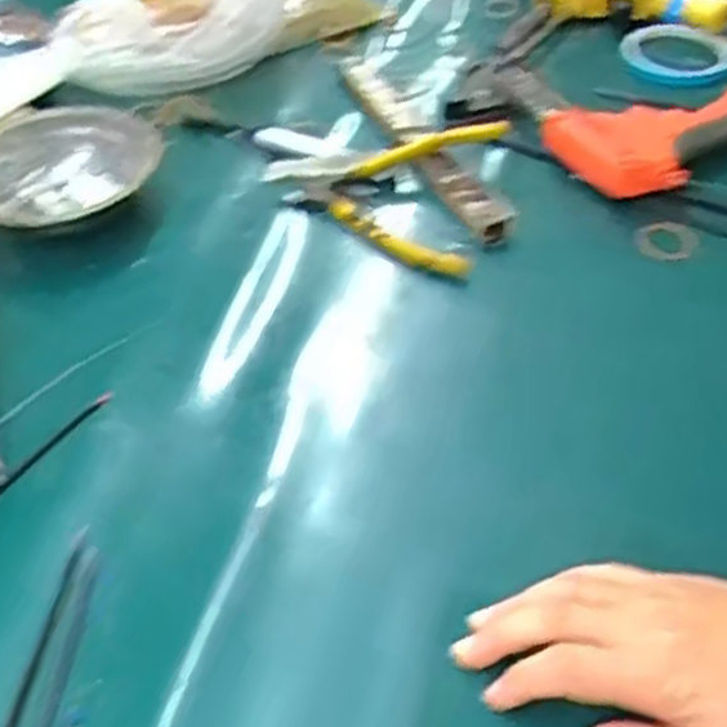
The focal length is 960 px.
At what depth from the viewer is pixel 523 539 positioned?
0.493 meters

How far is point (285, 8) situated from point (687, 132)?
312 millimetres

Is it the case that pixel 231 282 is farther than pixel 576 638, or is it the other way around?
pixel 231 282

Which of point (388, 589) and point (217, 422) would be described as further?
point (217, 422)

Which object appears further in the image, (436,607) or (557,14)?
(557,14)

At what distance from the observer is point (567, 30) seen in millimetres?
777

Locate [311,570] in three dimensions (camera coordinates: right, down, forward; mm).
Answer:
(-24, 96, 454)

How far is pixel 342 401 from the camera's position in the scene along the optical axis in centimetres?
53.1

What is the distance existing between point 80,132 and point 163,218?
3.48 inches

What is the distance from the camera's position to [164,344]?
56.8 centimetres

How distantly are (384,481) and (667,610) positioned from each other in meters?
0.153

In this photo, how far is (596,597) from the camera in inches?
16.37

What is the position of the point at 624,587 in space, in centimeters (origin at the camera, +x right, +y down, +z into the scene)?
(11.3, 9.7, 42.2)

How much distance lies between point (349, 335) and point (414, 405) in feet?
0.197

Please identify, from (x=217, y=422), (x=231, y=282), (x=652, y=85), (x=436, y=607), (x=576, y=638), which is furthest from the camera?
(x=652, y=85)

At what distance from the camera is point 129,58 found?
692 mm

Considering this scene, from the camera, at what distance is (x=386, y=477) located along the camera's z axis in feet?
1.642

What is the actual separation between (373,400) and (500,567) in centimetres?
11.5

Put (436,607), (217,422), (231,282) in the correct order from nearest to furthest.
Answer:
1. (436,607)
2. (217,422)
3. (231,282)

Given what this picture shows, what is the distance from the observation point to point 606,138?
637 mm

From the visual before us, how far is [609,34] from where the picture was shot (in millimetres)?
769

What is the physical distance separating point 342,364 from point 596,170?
0.228m

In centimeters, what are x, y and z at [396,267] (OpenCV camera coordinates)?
(2.1, -6.1, 60.4)
